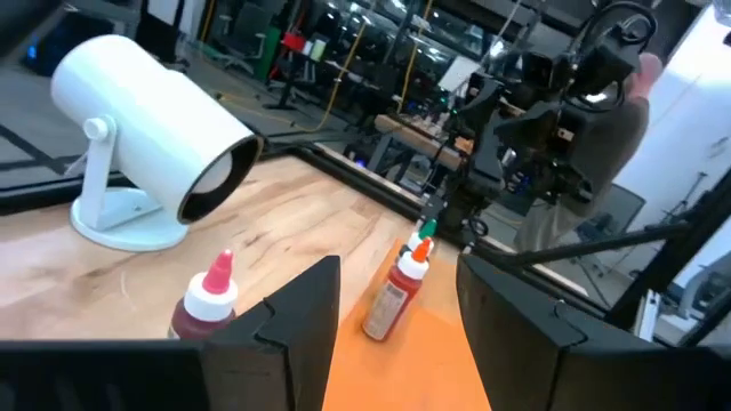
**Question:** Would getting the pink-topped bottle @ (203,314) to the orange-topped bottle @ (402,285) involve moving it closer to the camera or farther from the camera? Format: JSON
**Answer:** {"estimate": "farther"}

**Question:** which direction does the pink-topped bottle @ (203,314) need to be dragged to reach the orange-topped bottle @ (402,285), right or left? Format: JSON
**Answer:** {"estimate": "right"}

